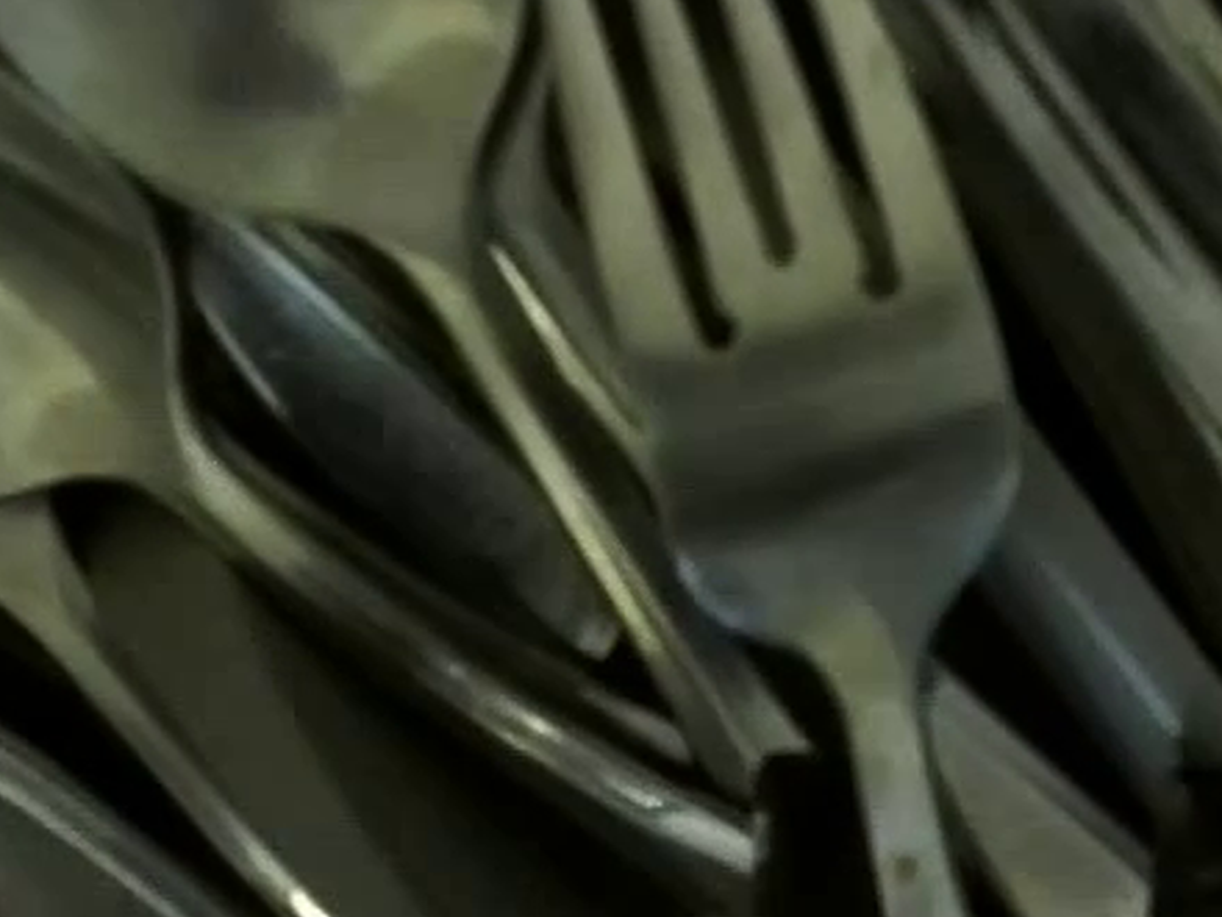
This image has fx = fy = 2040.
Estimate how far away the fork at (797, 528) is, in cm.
14.7
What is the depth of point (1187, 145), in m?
0.162
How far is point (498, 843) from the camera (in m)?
0.183
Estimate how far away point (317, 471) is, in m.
0.179
